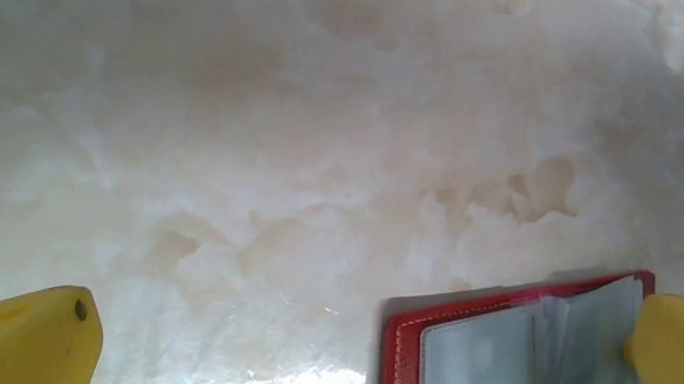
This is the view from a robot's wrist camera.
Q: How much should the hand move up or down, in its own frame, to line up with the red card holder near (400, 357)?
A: down: 8.3 centimetres
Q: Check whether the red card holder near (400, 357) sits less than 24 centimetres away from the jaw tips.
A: yes
